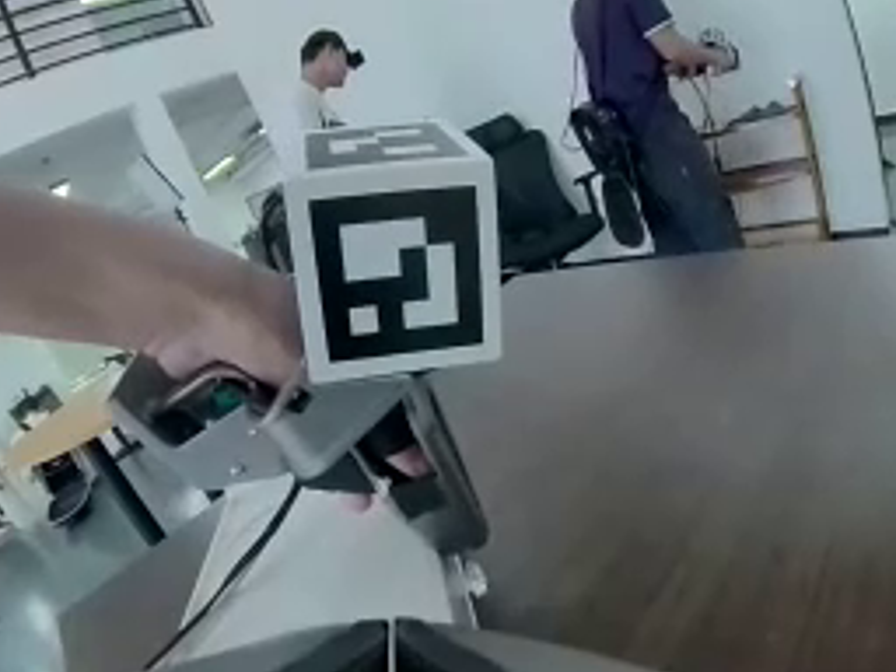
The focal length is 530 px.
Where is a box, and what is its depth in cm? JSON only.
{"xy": [397, 225], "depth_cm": 15.2}
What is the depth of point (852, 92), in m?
1.615
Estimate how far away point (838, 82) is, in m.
1.634
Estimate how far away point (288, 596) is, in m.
0.267
